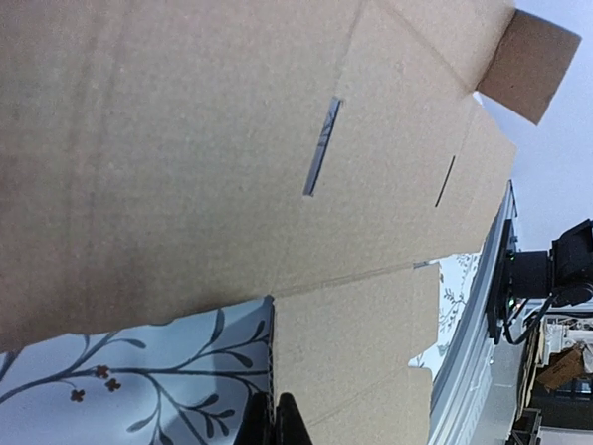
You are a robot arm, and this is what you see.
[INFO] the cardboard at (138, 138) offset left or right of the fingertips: 31mm to the left
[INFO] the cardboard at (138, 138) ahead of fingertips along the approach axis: 12mm
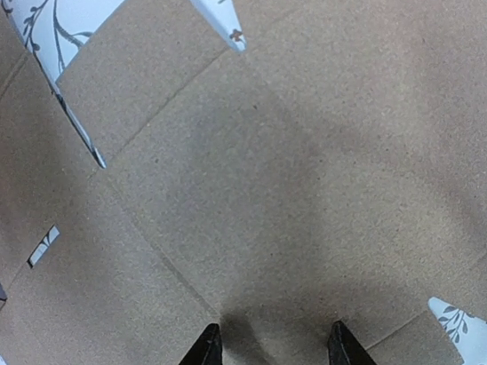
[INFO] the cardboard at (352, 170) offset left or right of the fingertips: 23mm to the right
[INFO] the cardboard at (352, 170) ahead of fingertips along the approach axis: 18mm
